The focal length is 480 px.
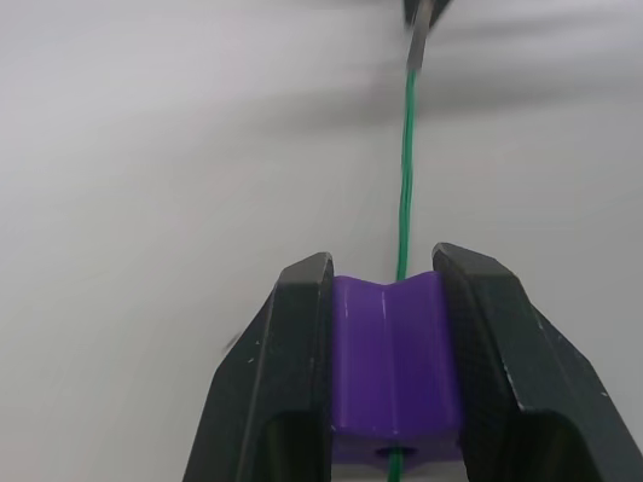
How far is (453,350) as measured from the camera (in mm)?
76

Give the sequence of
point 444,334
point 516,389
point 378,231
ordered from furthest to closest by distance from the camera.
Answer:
1. point 378,231
2. point 444,334
3. point 516,389

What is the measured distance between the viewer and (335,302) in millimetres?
86

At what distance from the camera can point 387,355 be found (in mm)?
81

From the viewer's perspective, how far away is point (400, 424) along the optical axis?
0.073 metres

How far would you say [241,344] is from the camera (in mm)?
70

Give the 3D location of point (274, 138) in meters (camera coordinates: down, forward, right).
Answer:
(-0.036, 0.165, -0.016)

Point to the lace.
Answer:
(405, 162)

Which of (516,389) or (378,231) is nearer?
(516,389)

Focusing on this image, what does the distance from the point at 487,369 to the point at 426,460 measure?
0.032 metres

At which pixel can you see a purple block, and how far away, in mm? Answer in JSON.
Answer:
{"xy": [393, 358], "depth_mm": 81}

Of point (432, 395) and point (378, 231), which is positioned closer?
point (432, 395)

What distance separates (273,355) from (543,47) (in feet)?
0.534

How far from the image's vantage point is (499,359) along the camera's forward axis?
60 millimetres

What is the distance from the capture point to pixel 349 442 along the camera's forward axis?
2.96 inches

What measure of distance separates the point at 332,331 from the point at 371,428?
1.6cm

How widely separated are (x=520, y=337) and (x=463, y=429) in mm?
17

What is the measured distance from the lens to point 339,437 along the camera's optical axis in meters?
0.073

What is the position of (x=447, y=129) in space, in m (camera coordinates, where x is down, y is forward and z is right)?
(-0.036, 0.151, 0.041)
